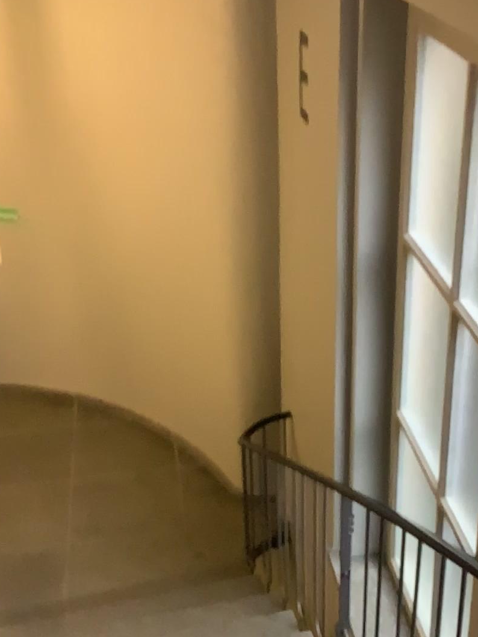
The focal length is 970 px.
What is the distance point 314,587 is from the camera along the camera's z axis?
428cm

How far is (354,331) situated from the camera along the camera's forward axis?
435 centimetres

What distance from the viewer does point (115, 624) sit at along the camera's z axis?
16.0 ft

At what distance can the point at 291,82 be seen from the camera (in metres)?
4.44

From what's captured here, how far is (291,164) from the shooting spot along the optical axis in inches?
183

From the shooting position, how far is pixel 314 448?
495cm

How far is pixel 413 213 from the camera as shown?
355 centimetres

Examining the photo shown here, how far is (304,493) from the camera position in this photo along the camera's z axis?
173 inches

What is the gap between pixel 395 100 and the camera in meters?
3.67

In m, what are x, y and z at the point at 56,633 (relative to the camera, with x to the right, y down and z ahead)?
(-0.88, 1.54, 4.80)
